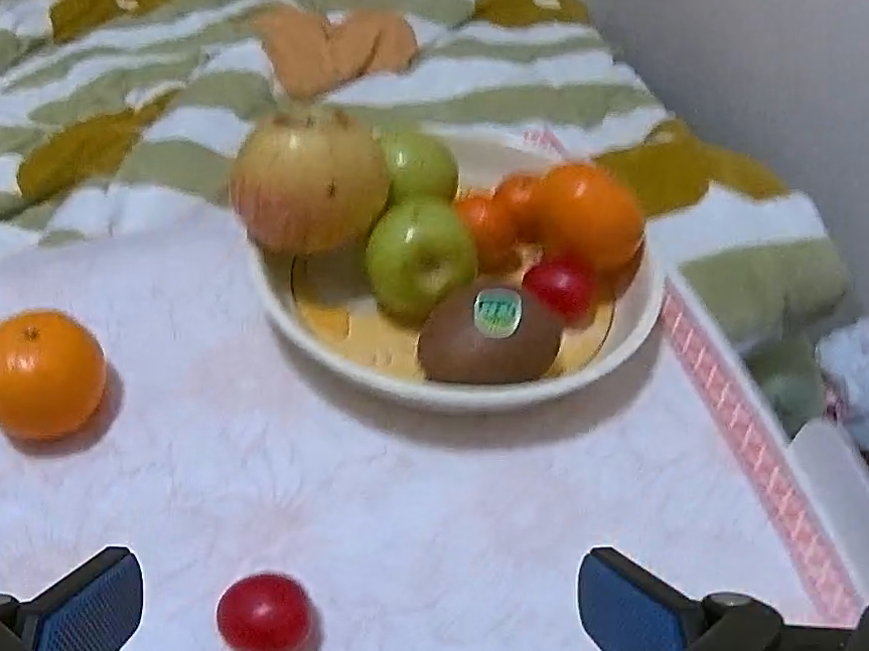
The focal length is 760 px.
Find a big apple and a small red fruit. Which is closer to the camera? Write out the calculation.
Big apple: at (309, 185), depth ≈ 31.6 cm
Small red fruit: at (266, 616), depth ≈ 24.7 cm
Compare the depths: 24.7 < 31.6
Closer: small red fruit
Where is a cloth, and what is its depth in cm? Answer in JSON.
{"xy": [445, 485], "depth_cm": 30.9}
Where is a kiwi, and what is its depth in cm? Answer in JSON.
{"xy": [490, 334], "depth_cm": 30.0}
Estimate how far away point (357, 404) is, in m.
0.34
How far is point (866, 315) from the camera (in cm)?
76.1
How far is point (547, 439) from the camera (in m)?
0.32
